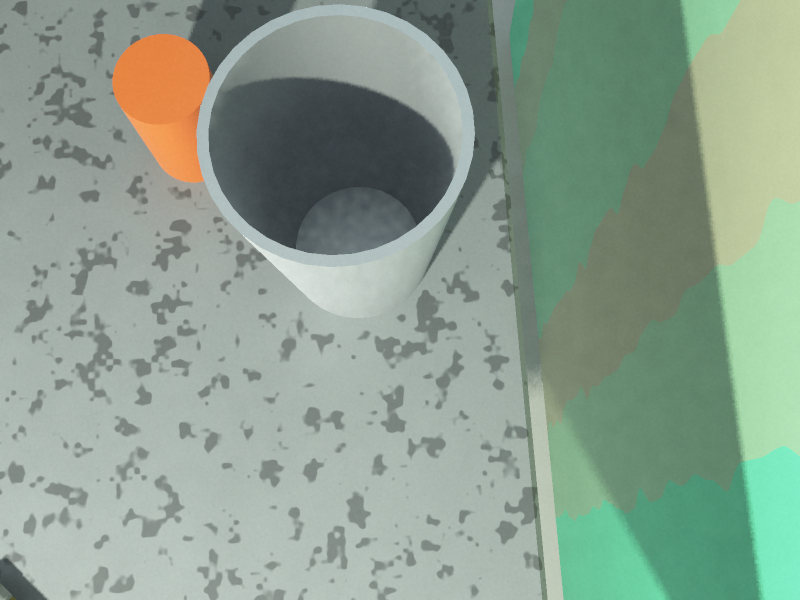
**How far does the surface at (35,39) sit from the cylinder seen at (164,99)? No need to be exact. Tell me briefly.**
Roughly 9 centimetres.

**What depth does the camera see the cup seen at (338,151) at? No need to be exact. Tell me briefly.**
Close to 36 centimetres.

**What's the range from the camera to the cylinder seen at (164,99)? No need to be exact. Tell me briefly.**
It's roughly 34 centimetres from the lens.

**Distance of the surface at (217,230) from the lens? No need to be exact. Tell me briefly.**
The surface at (217,230) sits about 39 centimetres away.

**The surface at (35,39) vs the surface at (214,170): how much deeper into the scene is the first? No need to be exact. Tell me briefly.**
About 13 centimetres further away.

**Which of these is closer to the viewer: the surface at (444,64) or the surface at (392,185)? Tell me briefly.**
That's the surface at (444,64).

